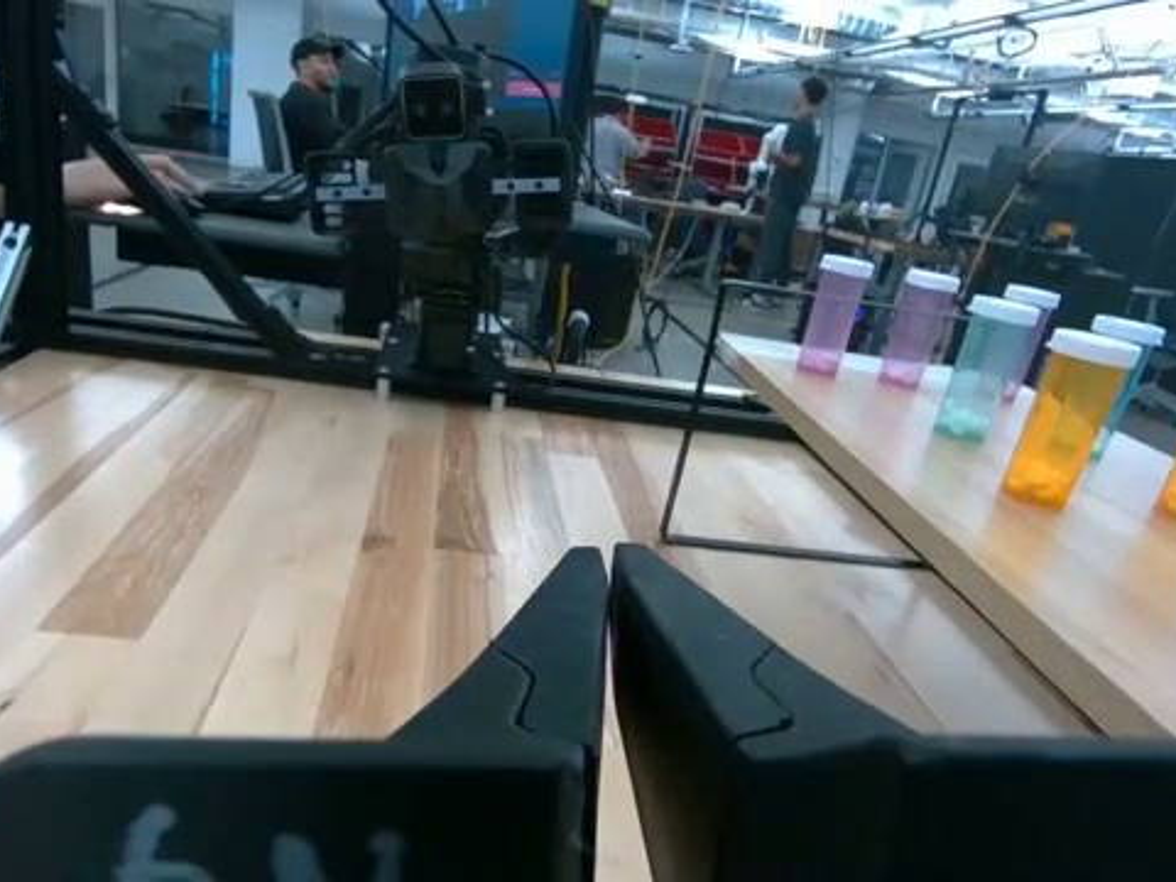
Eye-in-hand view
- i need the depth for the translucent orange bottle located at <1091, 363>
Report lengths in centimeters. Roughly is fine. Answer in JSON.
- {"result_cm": 27}
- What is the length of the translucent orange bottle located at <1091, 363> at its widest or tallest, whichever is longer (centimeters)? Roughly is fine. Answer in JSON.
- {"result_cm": 6}
